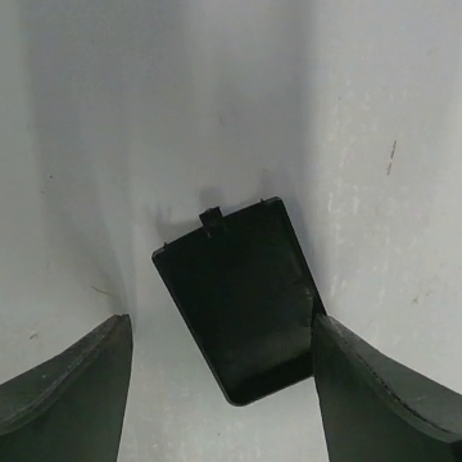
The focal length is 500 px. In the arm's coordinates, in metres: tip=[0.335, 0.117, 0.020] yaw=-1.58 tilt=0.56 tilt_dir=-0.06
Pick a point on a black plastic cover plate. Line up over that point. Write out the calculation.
Black plastic cover plate: pixel (238, 279)
Going straight down, the gripper lands at: (220, 323)
Gap right in the image ≈ 0.005 m
Gap up in the image ≈ 0.014 m
Image right, in the arm's axes = (cos(yaw), sin(yaw)) = (cos(-1.58), sin(-1.58)) = (-0.009, -1.000)
Image up, in the arm's axes = (-sin(yaw), cos(yaw)) = (1.000, -0.009)
Move = gap right · image right + gap up · image up = 0.005 · (-0.009, -1.000) + 0.014 · (1.000, -0.009) = (0.014, -0.005) m
New position = tip + move = (0.335, 0.117) + (0.014, -0.005) = (0.349, 0.112) m
Length of the move = √(0.014² + (-0.005)²) = 0.015 m
Lined up before the move (within 0.02 m)? 0.015 < 0.02, so yes
